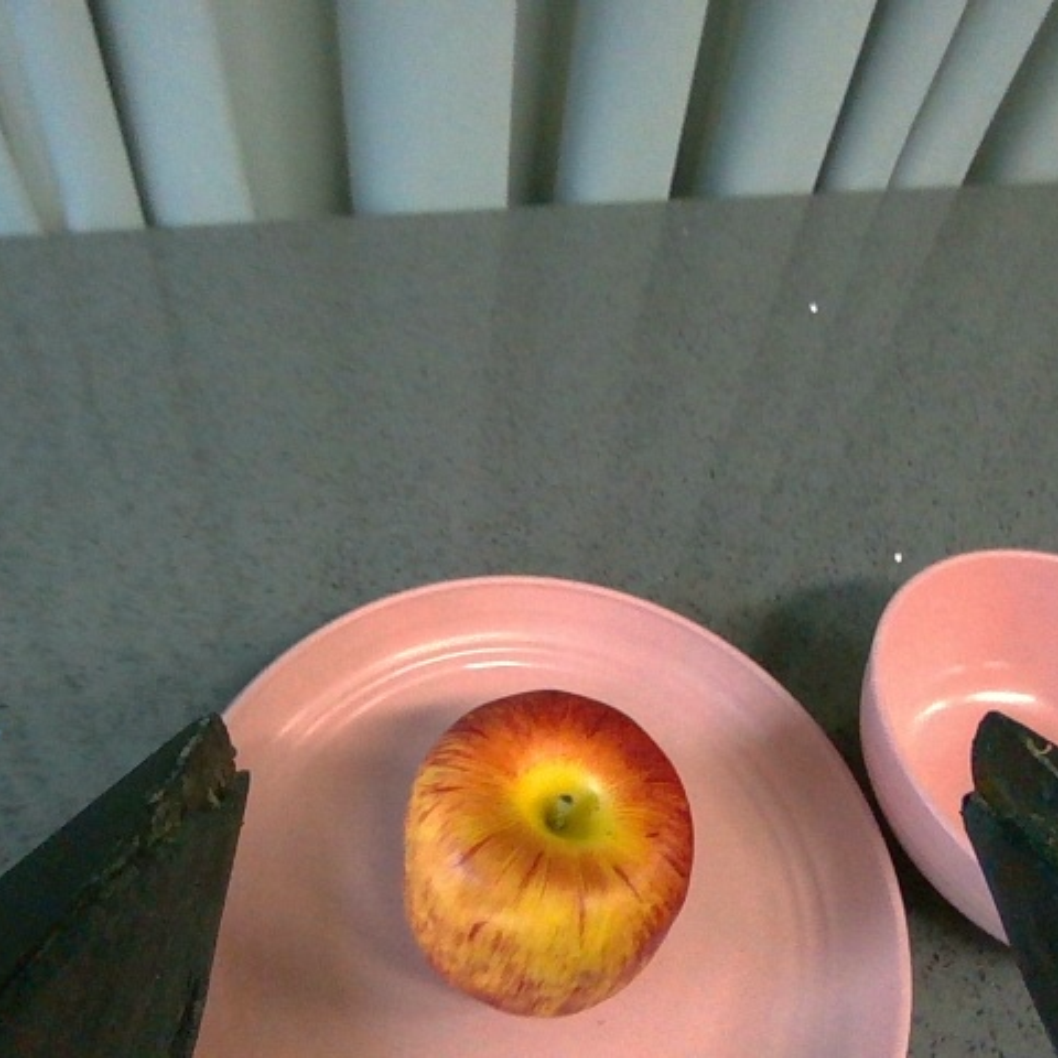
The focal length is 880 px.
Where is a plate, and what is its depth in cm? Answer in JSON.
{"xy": [785, 957], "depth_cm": 24.1}
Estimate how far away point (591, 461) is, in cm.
39.0
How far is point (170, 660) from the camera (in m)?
0.295
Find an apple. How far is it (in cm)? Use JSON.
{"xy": [549, 832], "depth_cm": 19.6}
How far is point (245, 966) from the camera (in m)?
0.220
